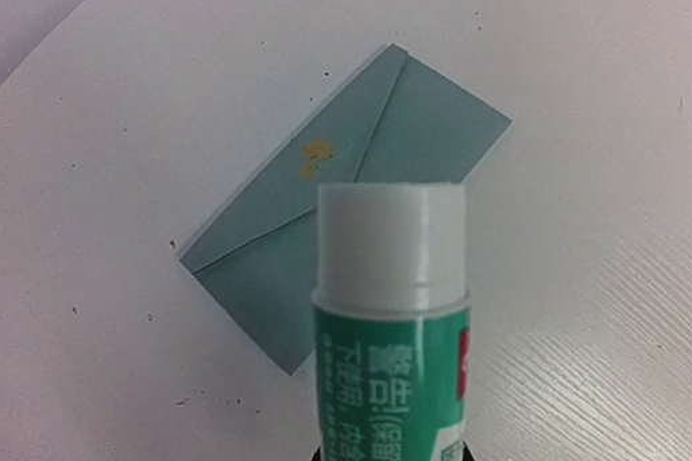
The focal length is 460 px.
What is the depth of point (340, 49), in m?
0.34
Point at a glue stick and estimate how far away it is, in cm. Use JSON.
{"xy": [391, 374], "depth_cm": 4.7}
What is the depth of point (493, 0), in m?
0.35
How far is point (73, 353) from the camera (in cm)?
27.2
